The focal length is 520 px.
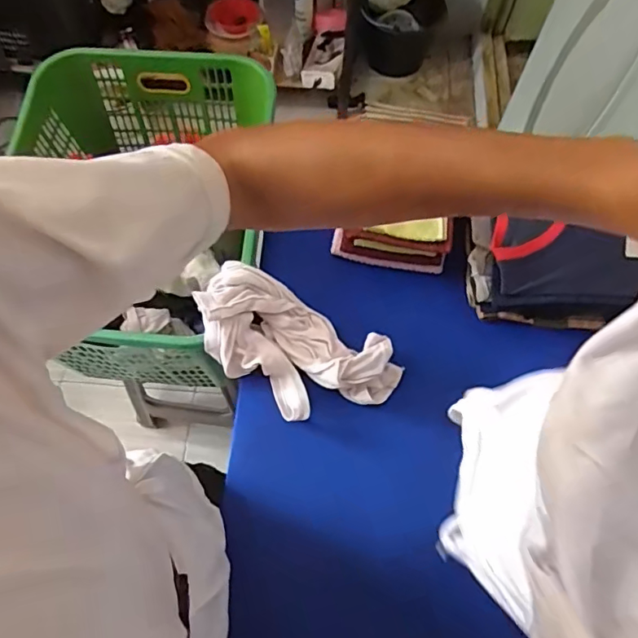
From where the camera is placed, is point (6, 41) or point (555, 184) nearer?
point (555, 184)

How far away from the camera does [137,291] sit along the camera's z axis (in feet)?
0.920

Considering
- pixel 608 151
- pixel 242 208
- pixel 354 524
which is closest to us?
pixel 608 151

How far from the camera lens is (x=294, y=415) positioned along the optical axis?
26.29 inches

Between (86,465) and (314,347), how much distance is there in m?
0.430

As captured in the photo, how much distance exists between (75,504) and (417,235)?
23.19 inches

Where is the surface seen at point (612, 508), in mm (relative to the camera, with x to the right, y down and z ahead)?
(211, 137, 378)

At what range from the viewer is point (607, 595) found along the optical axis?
35.9cm

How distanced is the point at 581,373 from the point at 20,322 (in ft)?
1.034

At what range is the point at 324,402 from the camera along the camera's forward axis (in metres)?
0.697

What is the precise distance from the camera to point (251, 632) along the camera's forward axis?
0.617m

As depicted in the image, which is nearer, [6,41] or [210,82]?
[210,82]

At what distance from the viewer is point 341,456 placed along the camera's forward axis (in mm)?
688

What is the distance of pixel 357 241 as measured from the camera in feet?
2.546

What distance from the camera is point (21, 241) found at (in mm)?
229

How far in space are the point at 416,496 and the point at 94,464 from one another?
0.470m

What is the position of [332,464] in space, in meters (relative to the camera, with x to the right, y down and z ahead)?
(0.017, 0.195, 0.686)

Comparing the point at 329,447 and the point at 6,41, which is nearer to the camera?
the point at 329,447

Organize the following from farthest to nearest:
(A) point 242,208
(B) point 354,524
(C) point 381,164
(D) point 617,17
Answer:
(D) point 617,17 → (B) point 354,524 → (A) point 242,208 → (C) point 381,164

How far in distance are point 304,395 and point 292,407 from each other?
23 millimetres

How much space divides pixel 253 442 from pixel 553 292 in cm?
44.4

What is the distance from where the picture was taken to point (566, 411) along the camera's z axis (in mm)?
330

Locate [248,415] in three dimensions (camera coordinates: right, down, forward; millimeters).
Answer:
(-97, 134, 701)
